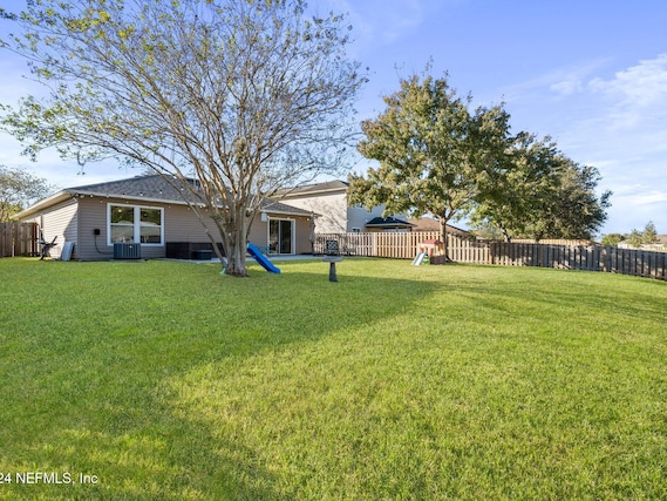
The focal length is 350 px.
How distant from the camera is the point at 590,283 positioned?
8502 millimetres

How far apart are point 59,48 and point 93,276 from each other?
4.73m

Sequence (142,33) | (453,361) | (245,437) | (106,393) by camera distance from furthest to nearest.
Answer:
(142,33) → (453,361) → (106,393) → (245,437)

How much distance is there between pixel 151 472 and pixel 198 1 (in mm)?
8175

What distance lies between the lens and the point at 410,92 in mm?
15522

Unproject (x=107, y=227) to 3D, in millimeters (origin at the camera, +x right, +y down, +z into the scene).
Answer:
(-8726, -904, 13948)

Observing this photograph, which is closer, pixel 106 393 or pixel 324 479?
pixel 324 479

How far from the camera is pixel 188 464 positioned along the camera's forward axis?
184 cm

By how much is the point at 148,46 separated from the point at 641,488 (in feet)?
28.2

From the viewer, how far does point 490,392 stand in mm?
2579

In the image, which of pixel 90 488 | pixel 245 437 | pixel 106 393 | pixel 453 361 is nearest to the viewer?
pixel 90 488

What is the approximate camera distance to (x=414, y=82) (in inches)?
613

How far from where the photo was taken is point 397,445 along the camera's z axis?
197cm

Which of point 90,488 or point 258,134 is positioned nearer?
point 90,488

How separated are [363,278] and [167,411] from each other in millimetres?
6900

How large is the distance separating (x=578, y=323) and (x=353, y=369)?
3.52 m

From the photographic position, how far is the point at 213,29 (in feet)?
23.5

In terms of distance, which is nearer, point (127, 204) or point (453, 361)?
point (453, 361)

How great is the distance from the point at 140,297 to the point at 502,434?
5774 mm

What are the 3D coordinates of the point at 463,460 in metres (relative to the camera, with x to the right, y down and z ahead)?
(0.69, 1.11, 1.84)

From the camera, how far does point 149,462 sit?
72.8 inches

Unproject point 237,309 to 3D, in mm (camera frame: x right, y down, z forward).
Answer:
(-1405, 864, 5247)

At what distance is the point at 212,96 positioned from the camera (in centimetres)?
773
